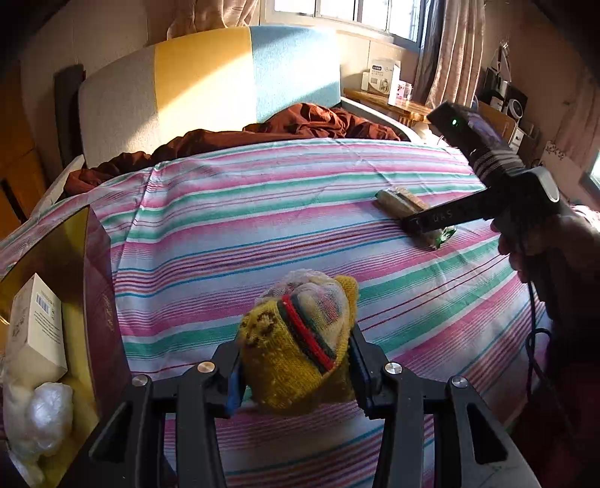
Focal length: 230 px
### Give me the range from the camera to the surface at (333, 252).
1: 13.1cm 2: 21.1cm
2

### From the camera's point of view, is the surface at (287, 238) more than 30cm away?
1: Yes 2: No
2

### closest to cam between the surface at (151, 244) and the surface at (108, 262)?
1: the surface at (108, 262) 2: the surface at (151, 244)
1

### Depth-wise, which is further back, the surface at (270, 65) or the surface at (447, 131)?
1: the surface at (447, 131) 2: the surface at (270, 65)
2

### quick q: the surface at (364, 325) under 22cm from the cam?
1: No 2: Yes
2

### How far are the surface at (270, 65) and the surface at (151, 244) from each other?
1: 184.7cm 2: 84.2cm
2

